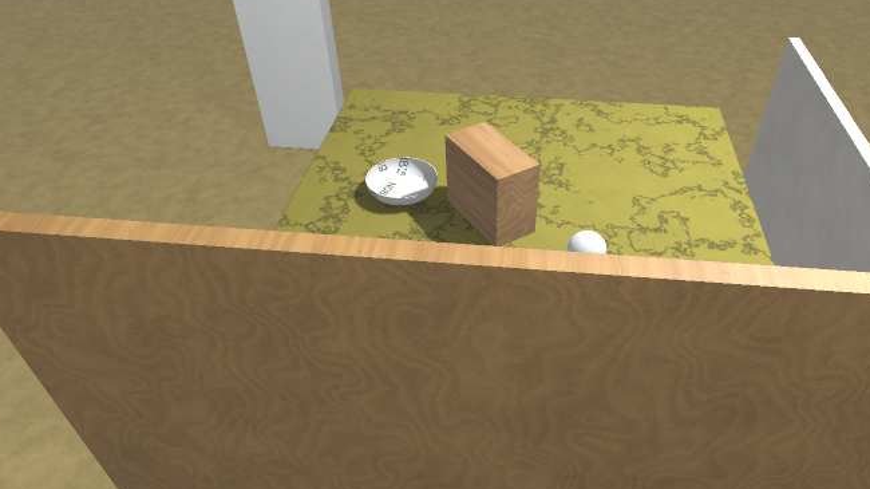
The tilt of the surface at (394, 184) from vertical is 89°.
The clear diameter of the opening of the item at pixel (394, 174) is 12 cm.
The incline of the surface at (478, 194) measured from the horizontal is 90°.
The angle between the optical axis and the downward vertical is 50°.
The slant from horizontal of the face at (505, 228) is 90°.
